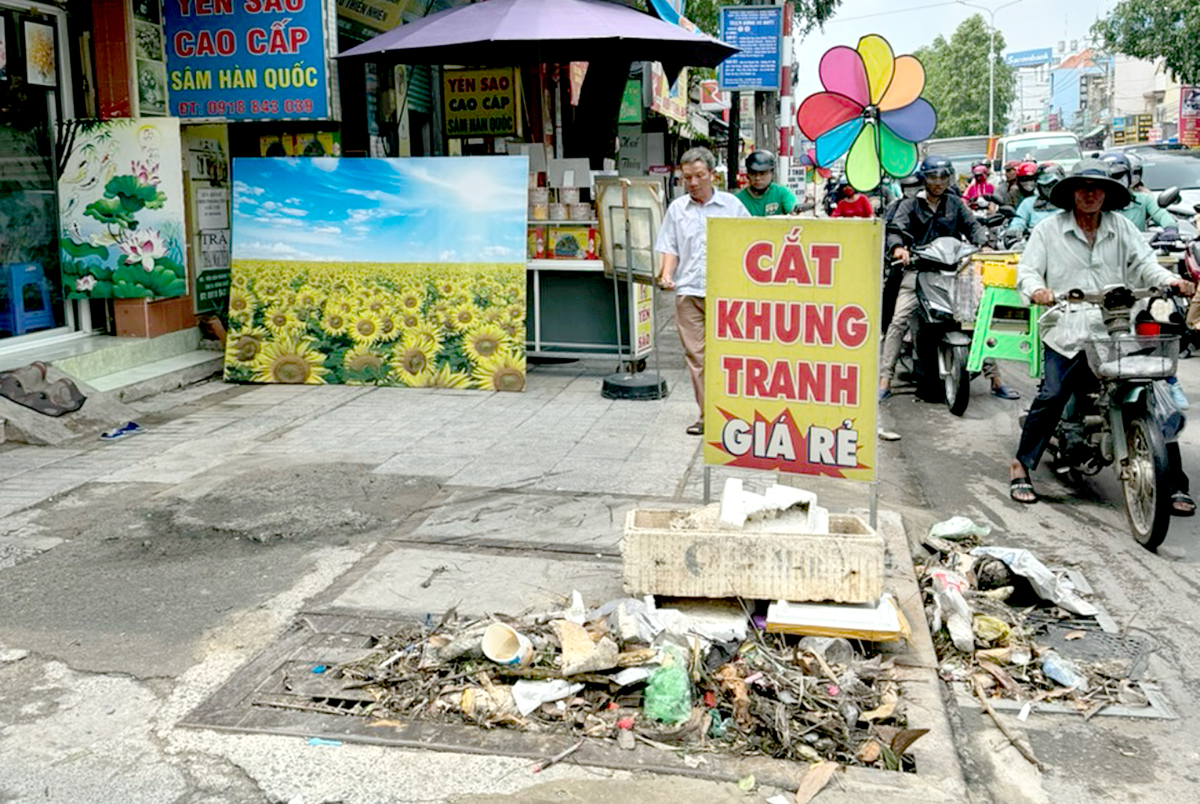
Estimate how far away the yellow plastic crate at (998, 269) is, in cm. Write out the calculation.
Edges: (971, 257), (1019, 257)
True span ≈ 31.9 cm
Span in pixels = 1019 - 971 = 48 px
Focal length ≈ 1190 px
Distance from the camera = focal length × true span / span in pixels = 1190 × 31.9 / 48 = 790.9 cm
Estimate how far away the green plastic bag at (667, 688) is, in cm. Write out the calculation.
Edges: (673, 644), (665, 723)
True span ≈ 24.7 cm
Span in pixels = √((673 - 665)² + (723 - 644)²) = 79 px
Distance from the camera = focal length × true span / span in pixels = 1190 × 24.7 / 79 = 372.1 cm
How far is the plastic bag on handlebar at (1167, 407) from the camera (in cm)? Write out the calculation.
Edges: (1167, 382), (1167, 442)
True span ≈ 28.7 cm
Span in pixels = 442 - 382 = 60 px
Distance from the camera = focal length × true span / span in pixels = 1190 × 28.7 / 60 = 569.2 cm
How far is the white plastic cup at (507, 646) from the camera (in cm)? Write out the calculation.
Edges: (481, 644), (532, 645)
True span ≈ 17.1 cm
Span in pixels = √((532 - 481)² + (645 - 644)²) = 51 px
Distance from the camera = focal length × true span / span in pixels = 1190 × 17.1 / 51 = 399.0 cm
